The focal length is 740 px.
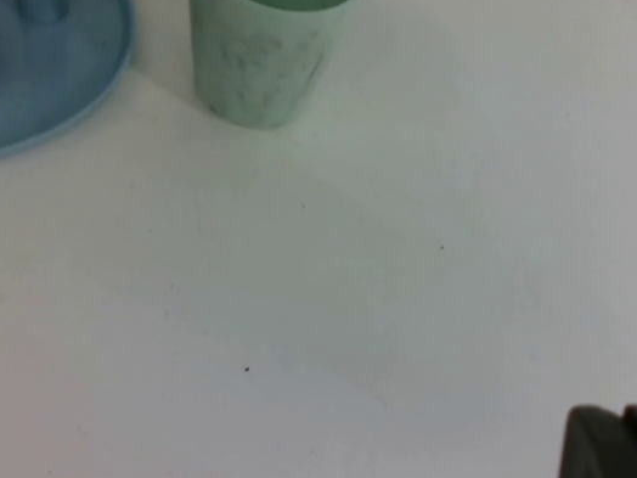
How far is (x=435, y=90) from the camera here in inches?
16.53

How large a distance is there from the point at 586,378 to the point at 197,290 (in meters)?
0.183

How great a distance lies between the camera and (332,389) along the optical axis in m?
0.307

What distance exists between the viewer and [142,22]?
0.396 m

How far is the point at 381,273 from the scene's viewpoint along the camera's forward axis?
0.344 meters

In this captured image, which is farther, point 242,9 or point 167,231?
point 167,231

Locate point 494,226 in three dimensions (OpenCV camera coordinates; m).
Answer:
(0.089, -0.006, 0.376)

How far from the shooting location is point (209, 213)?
339mm

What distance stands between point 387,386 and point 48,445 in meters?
0.136

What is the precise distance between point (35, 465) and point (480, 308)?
0.202 metres

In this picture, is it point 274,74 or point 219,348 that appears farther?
point 274,74

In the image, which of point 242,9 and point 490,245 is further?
point 490,245

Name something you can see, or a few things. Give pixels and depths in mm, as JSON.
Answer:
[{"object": "green cup", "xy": [269, 40], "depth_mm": 308}]

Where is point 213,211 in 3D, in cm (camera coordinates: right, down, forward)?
(-4.8, -1.3, 34.0)

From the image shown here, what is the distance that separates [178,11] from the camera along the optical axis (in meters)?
0.406

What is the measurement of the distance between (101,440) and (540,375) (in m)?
0.192

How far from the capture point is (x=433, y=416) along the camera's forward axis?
0.311m

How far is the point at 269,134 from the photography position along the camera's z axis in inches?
14.66
